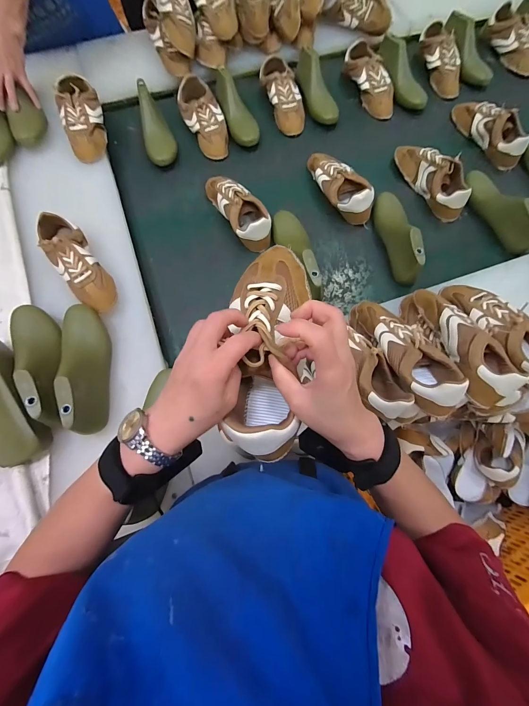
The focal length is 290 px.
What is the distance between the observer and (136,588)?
0.181 m

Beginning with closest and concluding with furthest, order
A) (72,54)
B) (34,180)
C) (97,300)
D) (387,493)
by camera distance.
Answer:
(387,493) < (97,300) < (34,180) < (72,54)

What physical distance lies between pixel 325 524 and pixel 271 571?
0.053 metres

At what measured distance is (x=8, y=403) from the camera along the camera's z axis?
0.498m

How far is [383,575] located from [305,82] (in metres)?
1.137

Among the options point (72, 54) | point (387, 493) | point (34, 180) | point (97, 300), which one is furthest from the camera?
point (72, 54)

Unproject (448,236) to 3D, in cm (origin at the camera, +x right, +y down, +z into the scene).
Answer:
(47.5, -30.1, 75.2)

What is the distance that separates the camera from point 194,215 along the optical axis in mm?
760

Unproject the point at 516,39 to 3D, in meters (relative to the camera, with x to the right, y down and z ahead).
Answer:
(0.786, -0.979, 0.910)

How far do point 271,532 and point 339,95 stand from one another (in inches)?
46.35

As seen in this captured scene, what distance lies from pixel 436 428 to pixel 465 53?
3.730ft

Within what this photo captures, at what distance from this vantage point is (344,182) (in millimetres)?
736

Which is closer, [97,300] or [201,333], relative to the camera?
[201,333]

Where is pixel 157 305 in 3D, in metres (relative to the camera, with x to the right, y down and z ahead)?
(-0.245, -0.110, 0.666)

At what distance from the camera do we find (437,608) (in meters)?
0.182

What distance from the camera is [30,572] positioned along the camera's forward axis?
0.809 feet

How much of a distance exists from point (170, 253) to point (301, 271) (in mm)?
491

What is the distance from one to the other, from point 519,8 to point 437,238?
0.899m

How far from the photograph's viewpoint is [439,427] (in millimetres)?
846

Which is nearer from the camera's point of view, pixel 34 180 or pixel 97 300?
pixel 97 300

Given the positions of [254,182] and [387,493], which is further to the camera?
[254,182]

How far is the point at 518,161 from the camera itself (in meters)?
0.799

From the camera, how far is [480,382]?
46.0 cm
